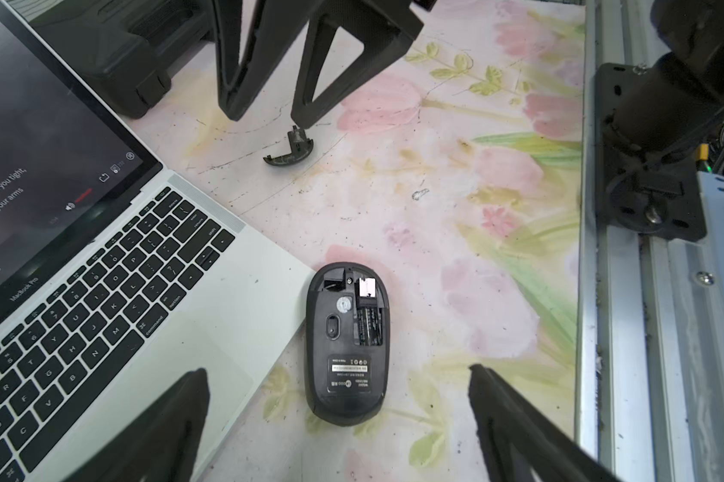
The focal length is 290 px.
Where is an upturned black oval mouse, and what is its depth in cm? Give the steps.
Position in the image: (347, 347)
Edge pixels: (305, 343), (389, 345)
Size in the image = √((389 − 305)² + (345 − 343)²) = 84 px
True size ≈ 5.6 cm
Distance from the camera = focal length × true size ÷ size in the image = 290 × 5.6 ÷ 84 = 19.3 cm
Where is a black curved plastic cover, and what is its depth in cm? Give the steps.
Position in the image: (291, 150)
Edge pixels: (276, 166), (305, 135)
Size in the image = √((305 − 276)² + (166 − 135)²) = 42 px
True size ≈ 4.8 cm
Distance from the camera = focal length × true size ÷ size in the image = 290 × 4.8 ÷ 42 = 33.1 cm
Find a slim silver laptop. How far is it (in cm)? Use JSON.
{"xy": [217, 293], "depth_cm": 23.6}
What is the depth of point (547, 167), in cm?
27.8
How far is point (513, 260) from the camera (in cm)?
23.9
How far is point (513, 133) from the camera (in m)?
0.300
